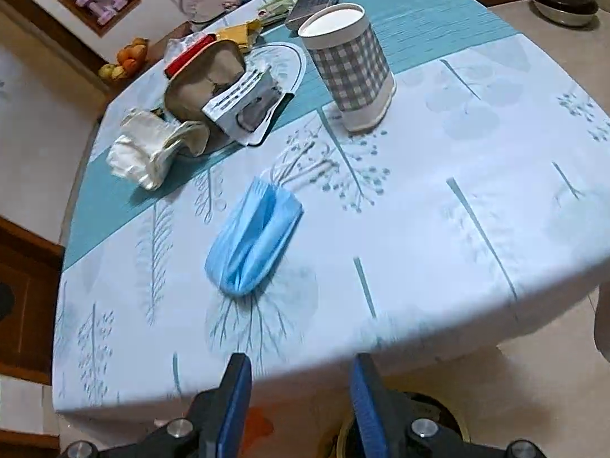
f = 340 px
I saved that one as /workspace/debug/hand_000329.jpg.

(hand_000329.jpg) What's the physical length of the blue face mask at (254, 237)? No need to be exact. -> It's 89 mm long.
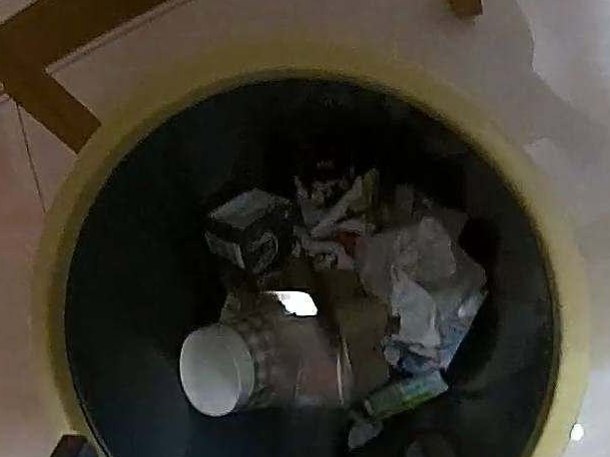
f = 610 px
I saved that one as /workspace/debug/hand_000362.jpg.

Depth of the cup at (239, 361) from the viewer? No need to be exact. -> Roughly 353 mm from the viewpoint.
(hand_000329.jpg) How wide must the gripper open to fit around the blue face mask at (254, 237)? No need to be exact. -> Around 48 mm across.
